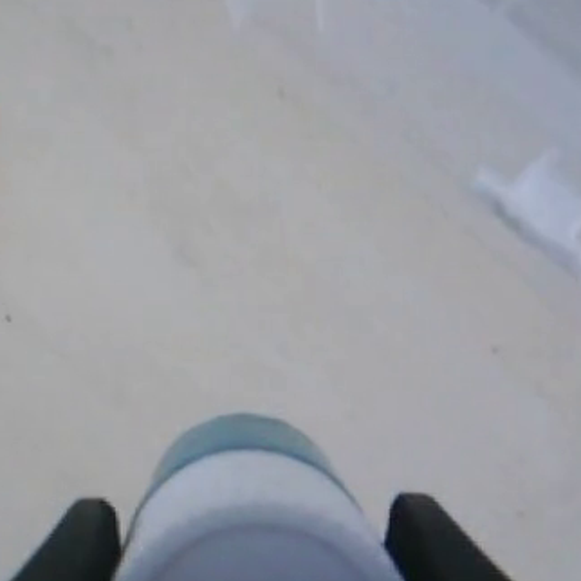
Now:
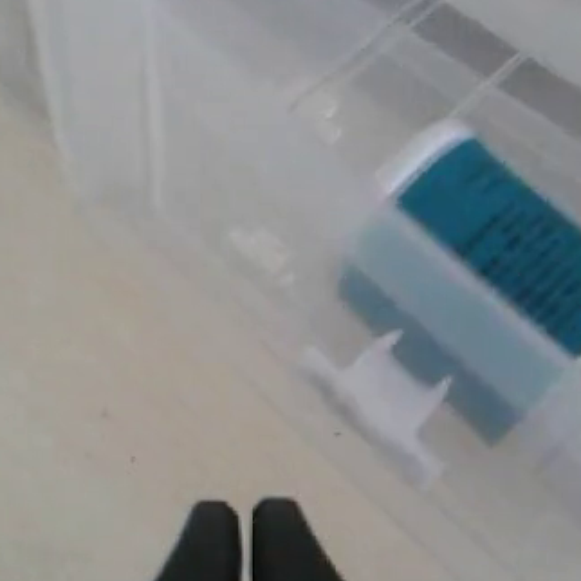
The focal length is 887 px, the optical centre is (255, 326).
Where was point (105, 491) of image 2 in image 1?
[285, 185]
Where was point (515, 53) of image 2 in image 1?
out of view
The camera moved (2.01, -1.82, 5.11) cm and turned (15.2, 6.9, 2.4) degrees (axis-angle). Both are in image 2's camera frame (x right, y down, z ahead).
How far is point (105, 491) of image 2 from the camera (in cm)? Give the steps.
Same point in image 1: (285, 185)
Lens distortion: small
Without the rotation = (285, 185) rotated by (-15.2, -6.9, -2.4) degrees = (177, 423)
Disparity in x = 177 - 105 = 72 px
Pixels from centre = 177 - 255 = -78 px
Depth = (focal length × move right - pixels from centre × move ahead) / disparity = (887 × 2.01 - (-78) × 5.11) / 72 = (1782.87 - (-398.58)) / 72 = 2181.45 / 72 = 30.3 cm
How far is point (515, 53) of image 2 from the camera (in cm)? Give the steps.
Same point in image 1: out of view, so can't triangulate
Depth ≈ 22.8 cm
